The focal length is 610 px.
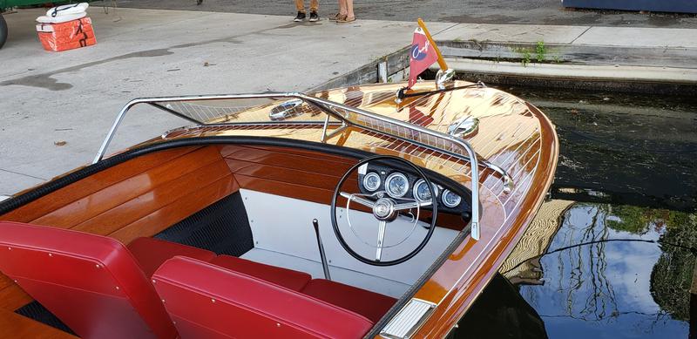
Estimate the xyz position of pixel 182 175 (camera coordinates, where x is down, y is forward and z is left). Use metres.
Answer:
(0.03, 3.03, 0.82)

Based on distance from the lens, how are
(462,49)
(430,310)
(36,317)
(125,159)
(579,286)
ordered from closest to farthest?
(430,310)
(36,317)
(125,159)
(579,286)
(462,49)

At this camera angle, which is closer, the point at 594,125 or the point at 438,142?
the point at 438,142

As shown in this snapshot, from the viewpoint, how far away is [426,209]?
2.55 metres

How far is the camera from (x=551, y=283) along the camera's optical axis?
3402 millimetres

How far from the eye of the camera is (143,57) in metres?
7.65

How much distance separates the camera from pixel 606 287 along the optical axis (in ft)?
11.1

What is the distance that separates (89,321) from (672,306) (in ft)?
9.11

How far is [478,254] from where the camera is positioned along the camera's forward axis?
2.04m

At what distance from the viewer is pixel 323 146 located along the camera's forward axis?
2625mm

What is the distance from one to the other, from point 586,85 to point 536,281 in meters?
3.70

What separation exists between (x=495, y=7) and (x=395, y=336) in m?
8.66

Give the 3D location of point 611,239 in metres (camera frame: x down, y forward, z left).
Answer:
(0.43, 3.81, -1.63)

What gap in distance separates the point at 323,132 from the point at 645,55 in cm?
485

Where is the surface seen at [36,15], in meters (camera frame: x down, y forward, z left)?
(-3.05, 12.16, 6.18)

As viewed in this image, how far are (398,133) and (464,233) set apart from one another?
71 cm

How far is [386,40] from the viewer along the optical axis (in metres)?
7.52

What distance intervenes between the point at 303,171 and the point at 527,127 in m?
1.17

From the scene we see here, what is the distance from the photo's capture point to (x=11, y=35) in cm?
991

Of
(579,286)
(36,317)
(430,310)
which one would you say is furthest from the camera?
(579,286)

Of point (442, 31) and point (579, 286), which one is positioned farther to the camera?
point (442, 31)

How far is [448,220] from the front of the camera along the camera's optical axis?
2.66 m
